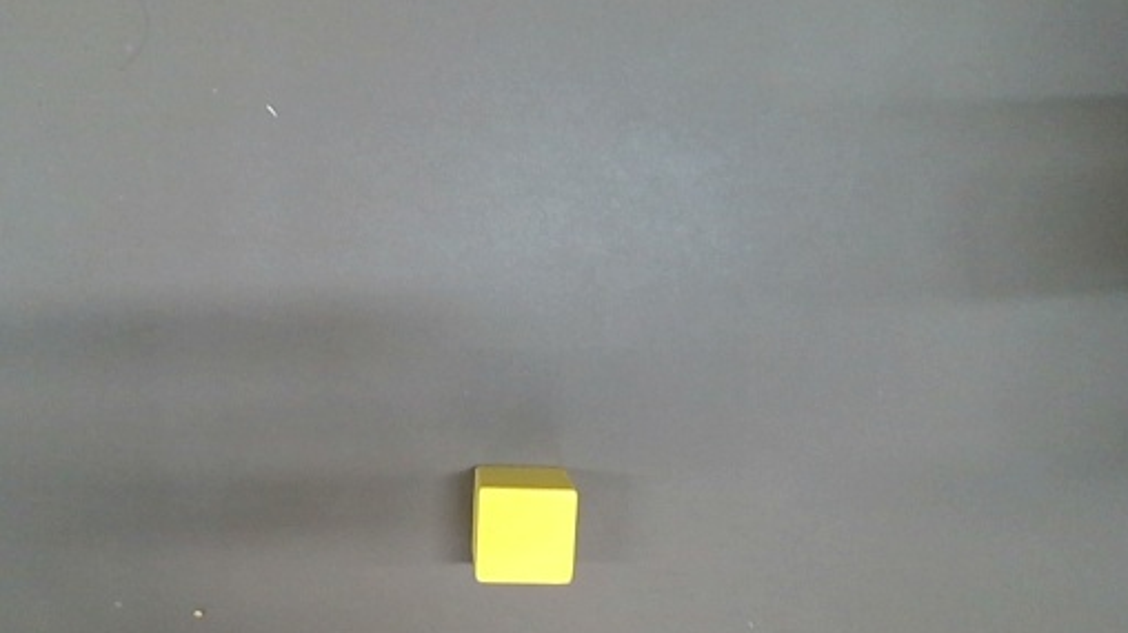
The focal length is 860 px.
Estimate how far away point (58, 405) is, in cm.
46.2
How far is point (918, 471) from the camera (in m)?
0.474
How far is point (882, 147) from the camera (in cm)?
44.3
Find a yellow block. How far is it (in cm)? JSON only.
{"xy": [527, 507], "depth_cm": 42.3}
